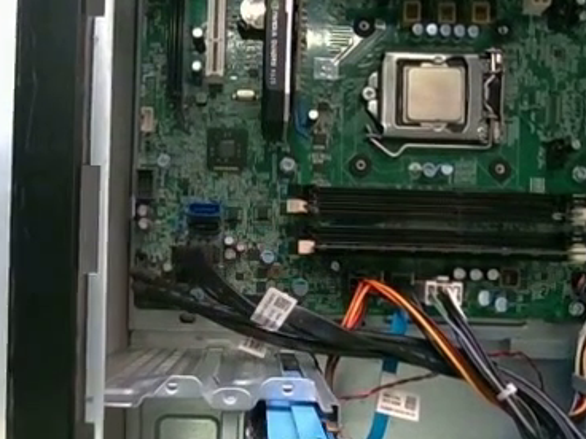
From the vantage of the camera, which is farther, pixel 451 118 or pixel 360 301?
pixel 451 118

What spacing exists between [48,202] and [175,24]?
0.625ft

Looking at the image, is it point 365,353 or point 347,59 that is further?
point 347,59

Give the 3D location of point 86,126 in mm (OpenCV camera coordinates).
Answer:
(-60, -27, 184)

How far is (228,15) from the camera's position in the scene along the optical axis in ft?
1.118

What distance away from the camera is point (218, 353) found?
297mm

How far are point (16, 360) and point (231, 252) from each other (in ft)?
0.544

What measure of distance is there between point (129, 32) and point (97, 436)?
0.729 ft

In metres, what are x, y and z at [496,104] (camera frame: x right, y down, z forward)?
(0.108, -0.061, 0.349)

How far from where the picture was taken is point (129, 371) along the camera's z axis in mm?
242

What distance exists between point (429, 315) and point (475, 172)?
0.275 ft

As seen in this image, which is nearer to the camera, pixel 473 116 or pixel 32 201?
pixel 32 201

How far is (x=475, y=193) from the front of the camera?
338 mm

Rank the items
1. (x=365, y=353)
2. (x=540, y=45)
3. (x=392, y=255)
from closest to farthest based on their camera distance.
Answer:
(x=365, y=353) < (x=392, y=255) < (x=540, y=45)

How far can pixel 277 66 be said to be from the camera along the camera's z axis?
0.894 feet

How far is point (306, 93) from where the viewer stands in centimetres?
34.5

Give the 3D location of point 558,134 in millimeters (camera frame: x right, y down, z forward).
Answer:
(142, -45, 351)

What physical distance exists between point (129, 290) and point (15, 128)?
0.163 metres

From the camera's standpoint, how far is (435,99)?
34.3 cm

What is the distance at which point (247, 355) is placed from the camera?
0.917ft

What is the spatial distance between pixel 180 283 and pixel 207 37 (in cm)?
12.8

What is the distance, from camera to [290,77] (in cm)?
27.4

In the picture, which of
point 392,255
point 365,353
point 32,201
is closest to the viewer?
point 32,201
